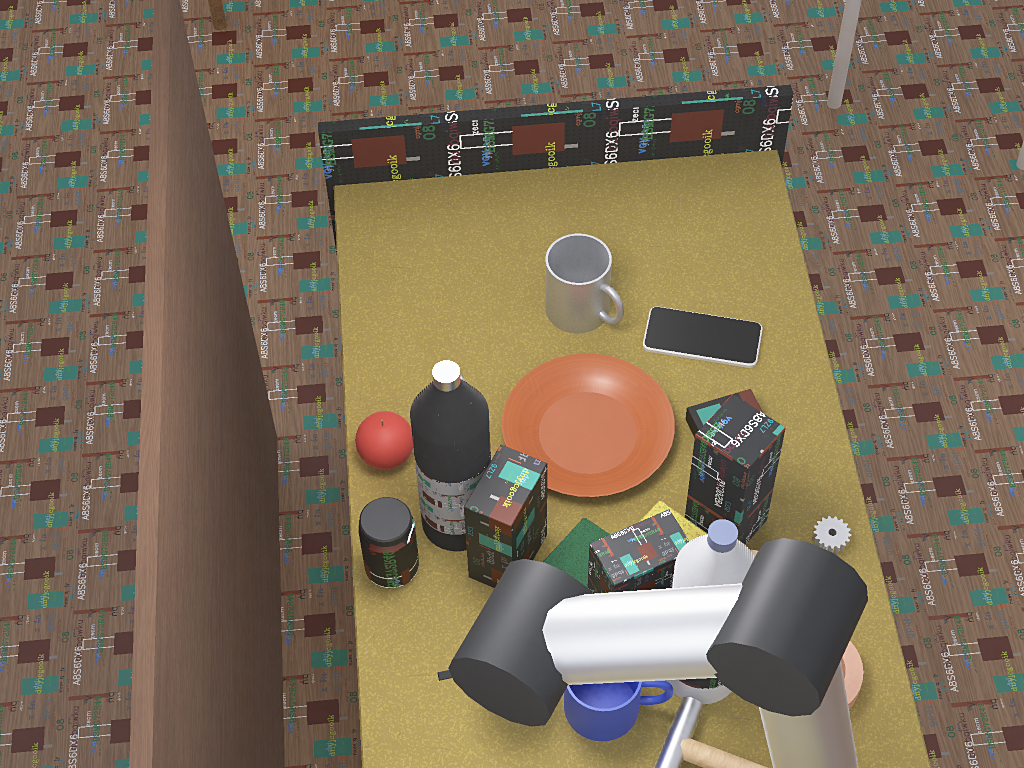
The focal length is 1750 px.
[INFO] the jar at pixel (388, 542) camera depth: 2.00 metres.
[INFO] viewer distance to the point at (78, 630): 2.79 metres.
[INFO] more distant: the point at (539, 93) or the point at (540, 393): The point at (539, 93).
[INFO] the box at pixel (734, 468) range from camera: 1.96 metres.
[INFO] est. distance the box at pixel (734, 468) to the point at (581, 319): 0.40 metres.
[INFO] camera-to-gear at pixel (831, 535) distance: 2.12 metres.
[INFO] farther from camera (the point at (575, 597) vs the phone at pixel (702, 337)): The phone at pixel (702, 337).
